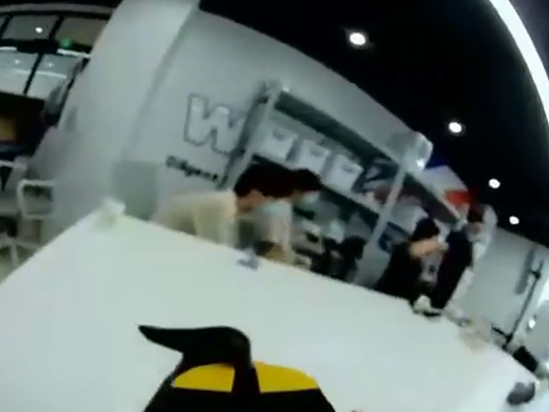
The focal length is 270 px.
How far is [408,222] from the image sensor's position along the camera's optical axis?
9.385ft

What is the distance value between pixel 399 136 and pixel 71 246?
332.2 centimetres

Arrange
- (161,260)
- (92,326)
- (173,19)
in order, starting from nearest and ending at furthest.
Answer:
(92,326) → (161,260) → (173,19)

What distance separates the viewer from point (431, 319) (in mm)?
1173

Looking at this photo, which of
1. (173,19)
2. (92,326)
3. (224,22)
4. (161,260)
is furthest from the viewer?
(224,22)

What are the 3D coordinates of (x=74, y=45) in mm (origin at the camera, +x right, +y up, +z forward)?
(-2273, 2093, 2136)

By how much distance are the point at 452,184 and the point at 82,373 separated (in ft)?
16.168

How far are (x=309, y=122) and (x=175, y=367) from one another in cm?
262.9

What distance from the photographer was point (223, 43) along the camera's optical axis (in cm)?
240.5

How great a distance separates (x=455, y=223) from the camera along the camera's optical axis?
326.4 cm

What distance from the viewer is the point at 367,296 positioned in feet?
3.607

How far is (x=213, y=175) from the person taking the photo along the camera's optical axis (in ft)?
8.534

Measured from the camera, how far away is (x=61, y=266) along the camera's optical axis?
1.210ft

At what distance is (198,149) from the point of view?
250.8 centimetres

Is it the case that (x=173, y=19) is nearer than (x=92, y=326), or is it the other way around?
(x=92, y=326)

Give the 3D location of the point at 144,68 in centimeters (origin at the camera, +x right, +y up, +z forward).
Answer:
(-108.7, 126.3, 194.6)

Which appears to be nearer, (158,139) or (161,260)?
(161,260)

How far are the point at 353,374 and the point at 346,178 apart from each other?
210.5cm

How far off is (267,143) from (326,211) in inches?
47.06

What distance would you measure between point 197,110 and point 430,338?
255.3 centimetres

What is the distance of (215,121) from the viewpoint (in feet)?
8.282

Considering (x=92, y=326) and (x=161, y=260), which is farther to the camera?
(x=161, y=260)

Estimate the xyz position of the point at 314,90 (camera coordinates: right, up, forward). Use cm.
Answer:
(47.2, 131.9, 282.7)
